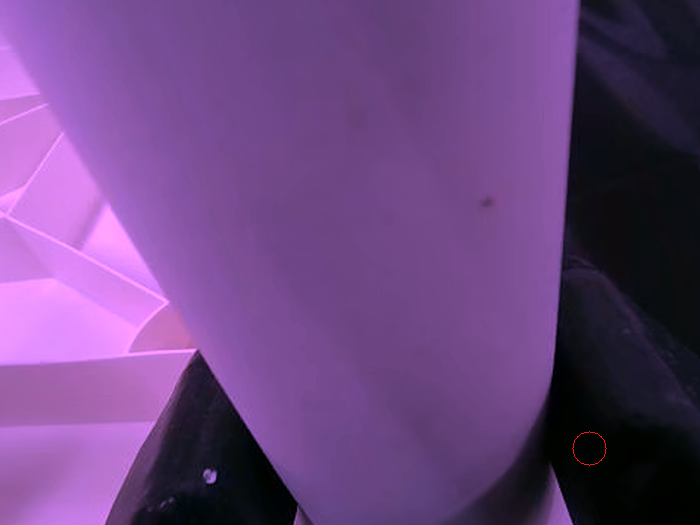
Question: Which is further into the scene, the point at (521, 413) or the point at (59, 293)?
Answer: The point at (59, 293)

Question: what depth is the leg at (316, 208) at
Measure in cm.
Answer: Around 5.8 cm

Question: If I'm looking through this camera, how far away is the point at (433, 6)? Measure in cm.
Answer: Around 5.0 cm

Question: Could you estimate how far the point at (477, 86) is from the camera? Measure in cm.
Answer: Around 5.5 cm

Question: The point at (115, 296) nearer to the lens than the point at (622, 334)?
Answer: No

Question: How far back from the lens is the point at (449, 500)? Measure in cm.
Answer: Around 6.2 cm

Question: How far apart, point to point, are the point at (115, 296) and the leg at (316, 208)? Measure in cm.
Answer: Around 22.9 cm

